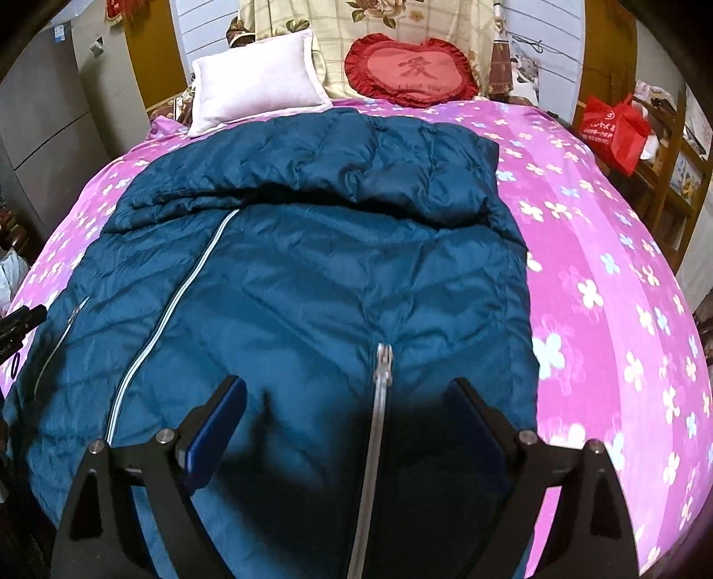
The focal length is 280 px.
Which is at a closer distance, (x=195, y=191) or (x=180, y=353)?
(x=180, y=353)

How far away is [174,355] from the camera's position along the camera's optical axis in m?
0.153

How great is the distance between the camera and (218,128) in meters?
0.584

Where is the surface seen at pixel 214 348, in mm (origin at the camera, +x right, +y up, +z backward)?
(-81, -27, -155)

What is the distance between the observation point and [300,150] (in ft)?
0.799

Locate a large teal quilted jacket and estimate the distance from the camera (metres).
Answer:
[311, 267], 0.194 metres

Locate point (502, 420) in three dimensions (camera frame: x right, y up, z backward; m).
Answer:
(0.054, -0.040, -0.076)

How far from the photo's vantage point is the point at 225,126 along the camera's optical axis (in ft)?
1.911

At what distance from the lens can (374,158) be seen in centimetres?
24.4

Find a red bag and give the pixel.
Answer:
(613, 129)

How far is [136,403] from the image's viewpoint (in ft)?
0.440

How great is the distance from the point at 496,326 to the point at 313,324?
0.378ft

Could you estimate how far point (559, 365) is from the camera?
0.514 feet

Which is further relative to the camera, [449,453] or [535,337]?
[535,337]

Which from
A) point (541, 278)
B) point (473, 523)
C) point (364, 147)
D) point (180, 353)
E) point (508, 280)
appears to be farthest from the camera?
point (364, 147)

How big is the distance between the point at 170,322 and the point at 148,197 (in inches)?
8.64

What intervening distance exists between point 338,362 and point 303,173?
0.555 feet

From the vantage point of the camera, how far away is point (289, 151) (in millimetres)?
241

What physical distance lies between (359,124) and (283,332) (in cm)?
25.7
